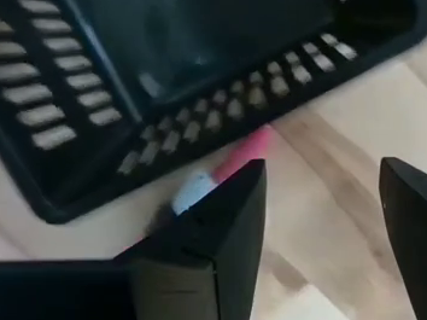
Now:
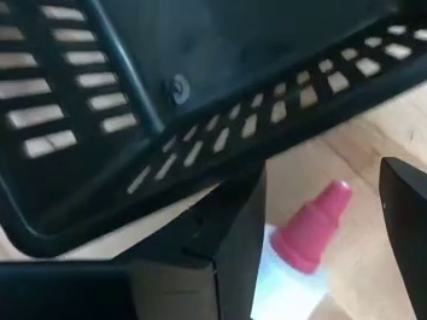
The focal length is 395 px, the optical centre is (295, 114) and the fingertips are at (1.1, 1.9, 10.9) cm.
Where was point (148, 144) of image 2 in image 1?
[130, 132]
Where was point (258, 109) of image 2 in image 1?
[219, 102]
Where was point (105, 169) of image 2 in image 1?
[98, 153]
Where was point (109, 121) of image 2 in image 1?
[96, 114]
